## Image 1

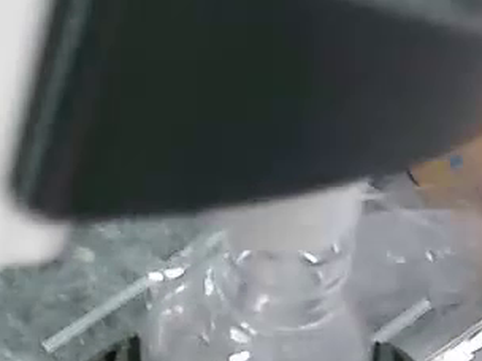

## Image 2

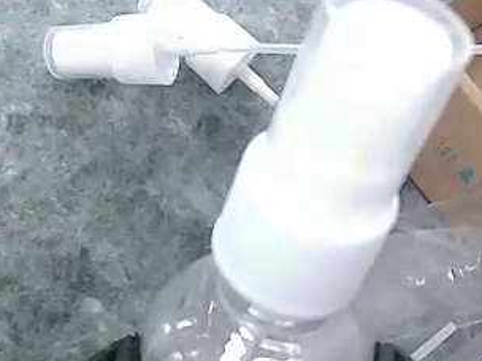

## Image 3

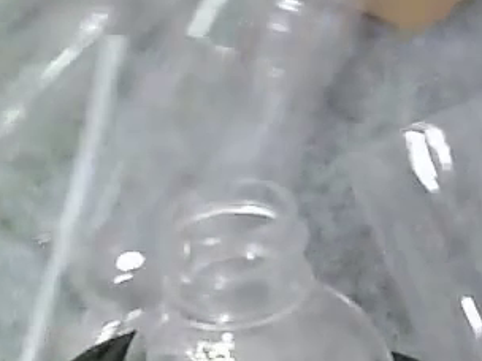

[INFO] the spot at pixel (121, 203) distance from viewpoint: 19.3 cm.
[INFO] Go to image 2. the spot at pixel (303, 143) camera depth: 9.4 cm.
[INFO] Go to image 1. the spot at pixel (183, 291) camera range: 23.3 cm.
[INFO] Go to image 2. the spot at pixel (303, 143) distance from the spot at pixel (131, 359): 5.4 cm.
